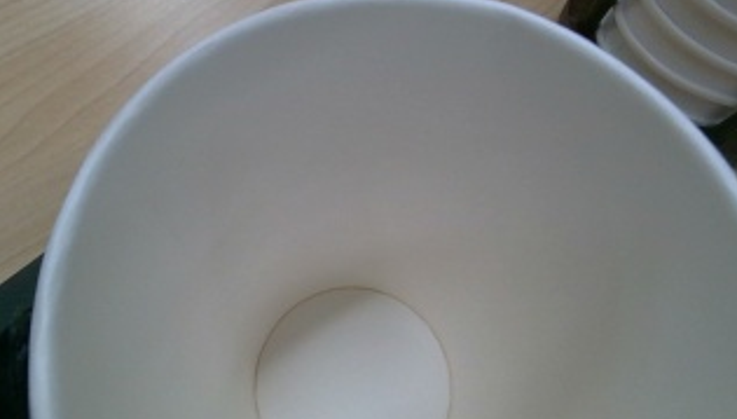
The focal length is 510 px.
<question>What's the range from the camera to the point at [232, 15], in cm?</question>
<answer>21.5</answer>
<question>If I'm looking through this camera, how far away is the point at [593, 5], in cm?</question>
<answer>20.6</answer>
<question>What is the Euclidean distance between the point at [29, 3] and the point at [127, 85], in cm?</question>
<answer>6.2</answer>
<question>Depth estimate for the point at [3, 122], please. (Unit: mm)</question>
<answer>182</answer>
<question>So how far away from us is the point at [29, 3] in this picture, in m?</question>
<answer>0.207</answer>
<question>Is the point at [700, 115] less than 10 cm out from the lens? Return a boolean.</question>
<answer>False</answer>
